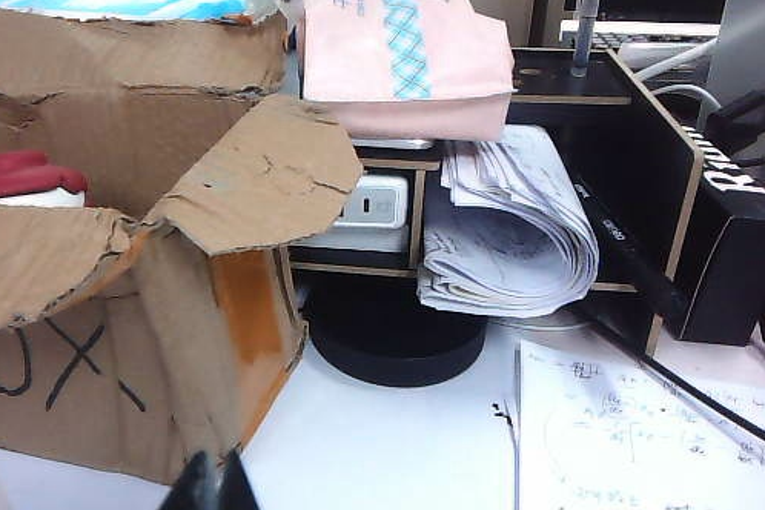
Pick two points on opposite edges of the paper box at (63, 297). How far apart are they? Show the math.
Actual size ≈ 22.0 cm
Endpoints: (53, 458), (81, 23)
Size in the image = √((81 − 53)² + (458 − 23)²) = 436 px
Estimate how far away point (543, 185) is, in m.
0.344
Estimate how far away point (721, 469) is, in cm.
31.2
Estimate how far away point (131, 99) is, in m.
0.345
